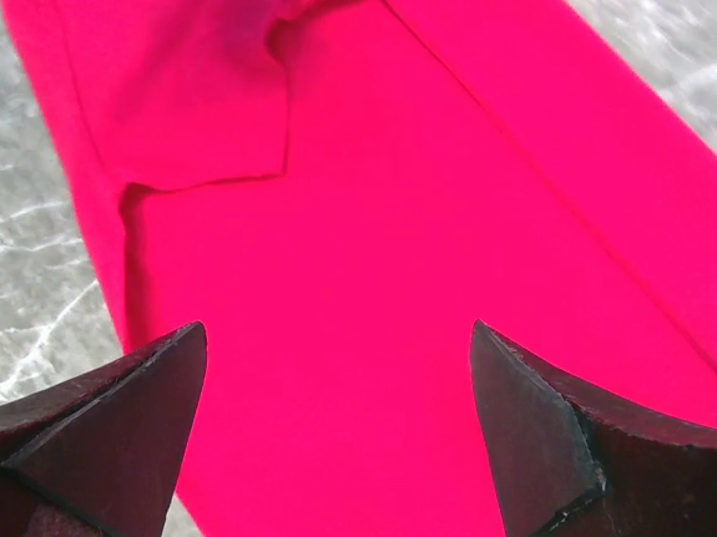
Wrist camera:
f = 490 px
Operator: Camera-to-spot at <470, 227> range? Use a full sentence.
Robot: The range from the camera to the spot at <470, 227> is 29.8 cm.
Operator: How far apart, point to point, are the spot at <208, 236> and the spot at <370, 41>? Reply in plain English.
Robot: Straight-line distance, the spot at <208, 236> to the spot at <370, 41>: 16.4 cm.
Operator: Tell me the distance from the camera to the spot at <208, 236>. Use a full sentence.
Robot: Seen from the camera, the spot at <208, 236> lies at a depth of 31.7 cm.
Operator: Has the spot at <370, 41> got more than 68 cm of space between it and the camera? Yes or no?
Robot: no
Operator: Quick one: depth of the spot at <11, 338>? Use a full sentence.
Robot: The spot at <11, 338> appears at a camera distance of 33.0 cm.
Operator: Estimate how far the spot at <543, 323> lies from the spot at <11, 338> in the physical scene. Use a full sentence.
Robot: In the real scene, the spot at <11, 338> and the spot at <543, 323> are separated by 34.8 cm, point to point.
Operator: Using depth, how far is the spot at <651, 348> from the spot at <278, 207>? Use a full sentence.
Robot: The straight-line distance between the spot at <651, 348> and the spot at <278, 207> is 23.6 cm.
